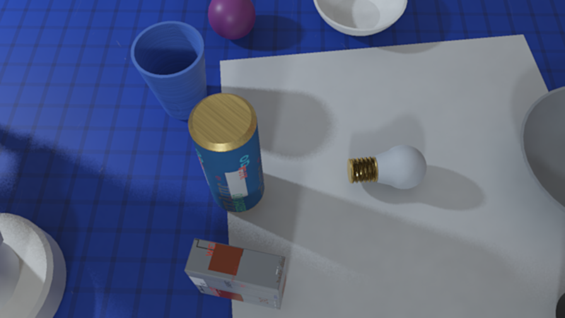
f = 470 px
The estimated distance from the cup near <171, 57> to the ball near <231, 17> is 8.3 centimeters.
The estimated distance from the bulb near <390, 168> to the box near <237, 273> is 18.1 centimeters.
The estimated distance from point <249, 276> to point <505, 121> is 33.5 centimeters.
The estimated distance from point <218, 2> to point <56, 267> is 32.0 centimeters.
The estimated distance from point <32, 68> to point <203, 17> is 21.0 centimeters.
